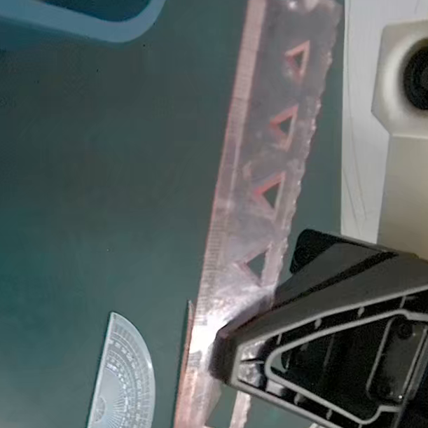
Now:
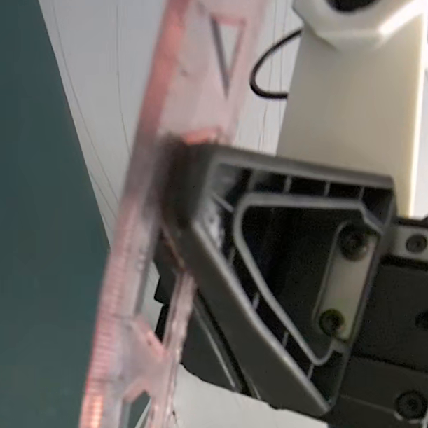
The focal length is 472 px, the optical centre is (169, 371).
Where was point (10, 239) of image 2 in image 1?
hidden
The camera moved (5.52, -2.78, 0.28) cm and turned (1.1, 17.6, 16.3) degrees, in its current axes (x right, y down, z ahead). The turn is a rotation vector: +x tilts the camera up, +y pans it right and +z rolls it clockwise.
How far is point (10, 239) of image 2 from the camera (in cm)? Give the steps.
Same point in image 1: hidden, so can't triangulate
Depth ≈ 41.2 cm
